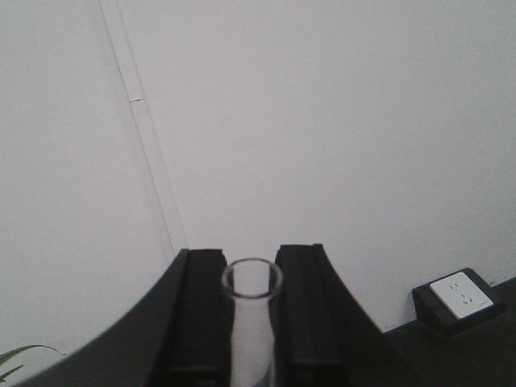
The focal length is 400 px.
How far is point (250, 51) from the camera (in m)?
0.72
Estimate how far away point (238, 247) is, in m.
0.74
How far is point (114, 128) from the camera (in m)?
0.67
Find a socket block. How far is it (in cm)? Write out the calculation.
Pixel: (457, 301)
Edges: (417, 318), (492, 289)
Size in pixels = √((492 - 417)² + (318 - 289)²) = 80 px
Physical size ≈ 15.9 cm
Distance = focal length · physical size / size in pixels = 400 · 15.9 / 80 = 79.5 cm
